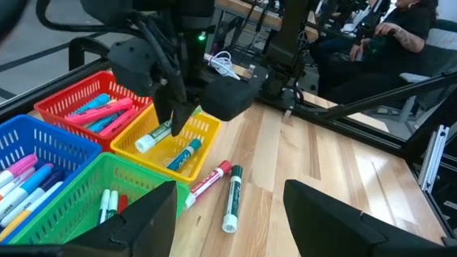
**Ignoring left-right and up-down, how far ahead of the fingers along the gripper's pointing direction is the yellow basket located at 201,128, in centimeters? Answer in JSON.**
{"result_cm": 32.9}

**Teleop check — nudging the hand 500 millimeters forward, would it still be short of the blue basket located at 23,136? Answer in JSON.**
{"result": false}

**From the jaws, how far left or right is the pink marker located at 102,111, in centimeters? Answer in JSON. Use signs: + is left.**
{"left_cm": 17.8}

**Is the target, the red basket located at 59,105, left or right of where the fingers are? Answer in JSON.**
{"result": "left"}

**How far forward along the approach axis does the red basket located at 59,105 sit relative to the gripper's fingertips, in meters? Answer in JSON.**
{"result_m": 0.281}

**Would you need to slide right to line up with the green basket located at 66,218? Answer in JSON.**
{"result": false}

